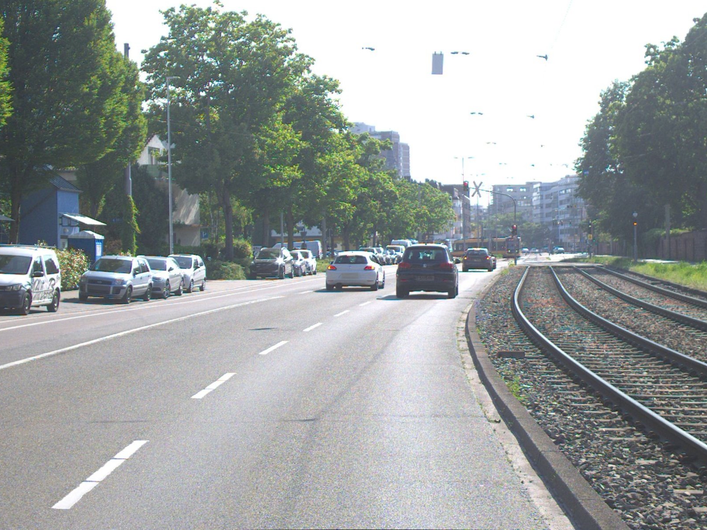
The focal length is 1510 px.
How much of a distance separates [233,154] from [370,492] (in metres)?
70.5

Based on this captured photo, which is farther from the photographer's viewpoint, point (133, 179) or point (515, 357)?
point (133, 179)

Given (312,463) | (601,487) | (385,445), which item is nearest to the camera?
(601,487)

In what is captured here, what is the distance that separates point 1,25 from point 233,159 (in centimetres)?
3461

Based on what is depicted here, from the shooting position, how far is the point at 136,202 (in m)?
77.1

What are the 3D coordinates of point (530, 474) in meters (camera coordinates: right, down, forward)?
(1.20, 1.41, 10.26)

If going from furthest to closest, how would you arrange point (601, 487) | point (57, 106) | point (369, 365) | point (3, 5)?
point (57, 106), point (3, 5), point (369, 365), point (601, 487)

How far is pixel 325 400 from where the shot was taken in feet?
48.1

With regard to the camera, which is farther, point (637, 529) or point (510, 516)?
point (510, 516)

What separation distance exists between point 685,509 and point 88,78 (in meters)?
47.7

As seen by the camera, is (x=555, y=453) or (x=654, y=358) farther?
(x=654, y=358)

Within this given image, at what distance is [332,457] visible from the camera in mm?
10780

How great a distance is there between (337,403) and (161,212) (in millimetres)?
63696

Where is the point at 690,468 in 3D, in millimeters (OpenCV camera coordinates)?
(2313, 1391, 10389)

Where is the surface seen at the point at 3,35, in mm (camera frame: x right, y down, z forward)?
(-10397, -6786, 45009)

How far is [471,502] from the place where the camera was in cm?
896

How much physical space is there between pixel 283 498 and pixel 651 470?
270 centimetres

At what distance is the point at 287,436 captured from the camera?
11914 mm

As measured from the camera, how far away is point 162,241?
78150mm

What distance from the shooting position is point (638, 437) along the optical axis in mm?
12130

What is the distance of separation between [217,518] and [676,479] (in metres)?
3.27

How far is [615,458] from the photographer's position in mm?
10512

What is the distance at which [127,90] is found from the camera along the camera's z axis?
56719 mm
